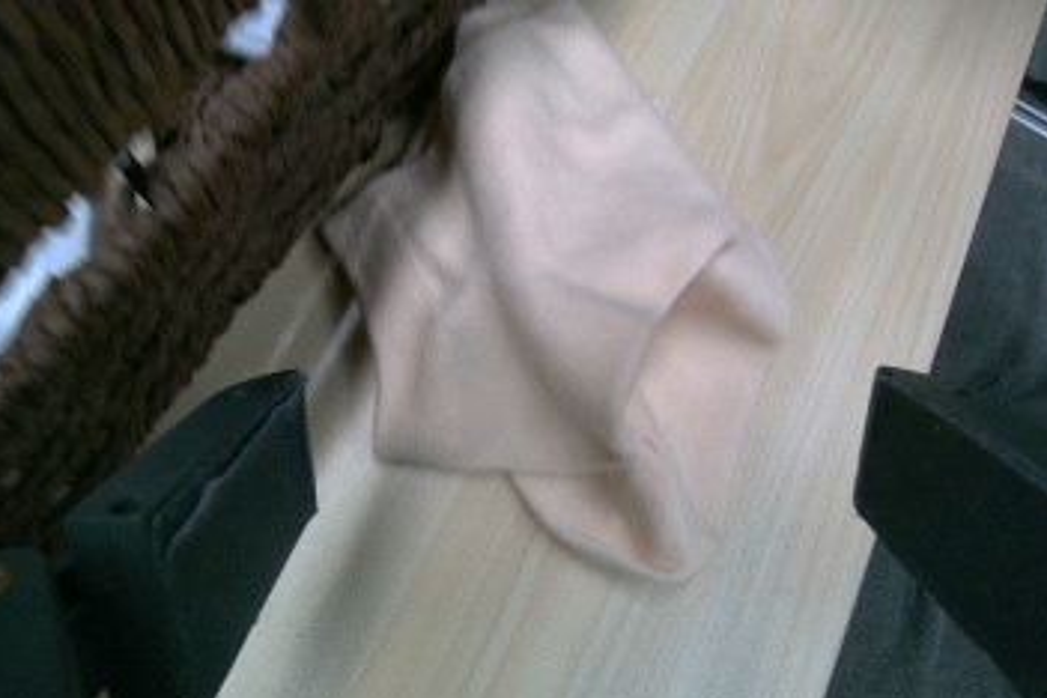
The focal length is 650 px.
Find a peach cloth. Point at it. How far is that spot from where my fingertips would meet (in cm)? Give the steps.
Where the fingertips would meet: pixel (577, 401), depth: about 11.4 cm
Peach cloth: pixel (562, 299), depth: about 13.9 cm
Forward = object depth - fingertip depth = 13.9 - 11.4 = 2.5 cm
Right of the fingertips: about -0.1 cm
Down from the fingertips: about -2.0 cm
Distance = sqrt(forward^2 + right^2 + down^2) = sqrt(2.5^2 + (-0.1)^2 + (-2.0)^2) = 3.2 cm
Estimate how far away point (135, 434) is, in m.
0.134
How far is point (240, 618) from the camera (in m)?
0.074
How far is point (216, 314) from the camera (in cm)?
14.1
